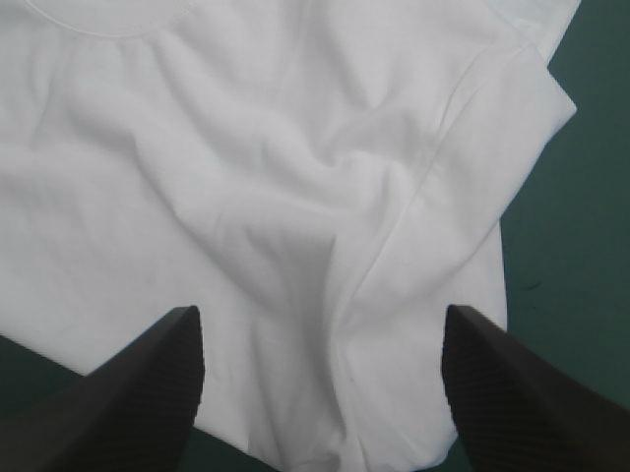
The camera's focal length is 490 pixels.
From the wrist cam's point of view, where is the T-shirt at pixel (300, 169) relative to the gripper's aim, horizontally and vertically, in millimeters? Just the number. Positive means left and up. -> (+9, +3)
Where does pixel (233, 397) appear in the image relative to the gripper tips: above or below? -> below
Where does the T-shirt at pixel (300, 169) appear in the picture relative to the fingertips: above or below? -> above
